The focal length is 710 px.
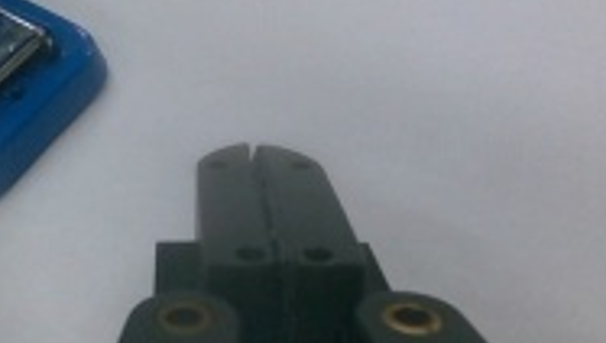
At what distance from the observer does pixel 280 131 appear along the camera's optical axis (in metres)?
0.153

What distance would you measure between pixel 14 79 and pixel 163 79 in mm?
34

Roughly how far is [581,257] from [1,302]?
108 mm

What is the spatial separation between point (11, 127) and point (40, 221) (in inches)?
0.78

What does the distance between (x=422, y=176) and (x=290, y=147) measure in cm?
2.8

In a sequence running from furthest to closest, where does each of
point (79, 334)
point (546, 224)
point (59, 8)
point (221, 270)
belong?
1. point (59, 8)
2. point (546, 224)
3. point (79, 334)
4. point (221, 270)

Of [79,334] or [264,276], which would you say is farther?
[79,334]

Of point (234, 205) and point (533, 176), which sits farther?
point (533, 176)

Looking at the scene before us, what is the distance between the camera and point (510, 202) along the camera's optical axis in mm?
147

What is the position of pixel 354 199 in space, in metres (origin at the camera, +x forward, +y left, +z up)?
(0.144, -0.010, -0.005)

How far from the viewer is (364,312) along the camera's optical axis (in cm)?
7.2

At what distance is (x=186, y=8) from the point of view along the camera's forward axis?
174mm

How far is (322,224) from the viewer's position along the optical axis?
8.4 centimetres

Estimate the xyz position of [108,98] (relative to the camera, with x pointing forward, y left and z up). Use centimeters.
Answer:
(15.4, 4.4, 1.6)

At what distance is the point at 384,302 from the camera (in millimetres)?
74

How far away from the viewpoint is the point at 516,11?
18.1 cm

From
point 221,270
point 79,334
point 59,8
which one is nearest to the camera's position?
point 221,270

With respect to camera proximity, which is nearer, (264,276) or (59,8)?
(264,276)

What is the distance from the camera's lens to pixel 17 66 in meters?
0.137

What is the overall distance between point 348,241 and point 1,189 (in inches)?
3.30

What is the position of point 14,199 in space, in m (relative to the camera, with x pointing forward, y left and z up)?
(0.136, 0.058, -0.006)

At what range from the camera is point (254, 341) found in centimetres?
7.6

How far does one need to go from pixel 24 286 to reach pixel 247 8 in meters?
0.089
